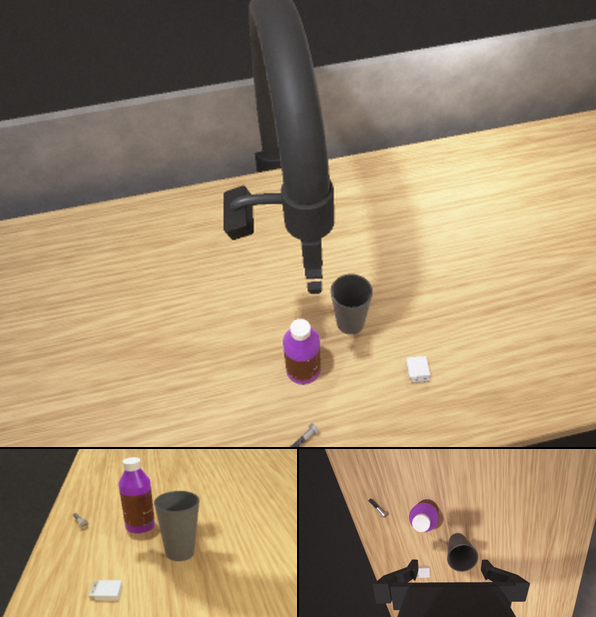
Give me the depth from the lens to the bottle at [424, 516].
About 9 in.
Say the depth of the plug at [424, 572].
About 16 in.
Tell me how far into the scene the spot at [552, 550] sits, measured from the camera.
About 16 in.
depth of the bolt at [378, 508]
About 13 in.
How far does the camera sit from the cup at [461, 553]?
About 14 in.
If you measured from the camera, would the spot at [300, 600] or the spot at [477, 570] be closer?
The spot at [477, 570].
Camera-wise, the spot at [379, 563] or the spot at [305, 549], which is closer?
The spot at [379, 563].
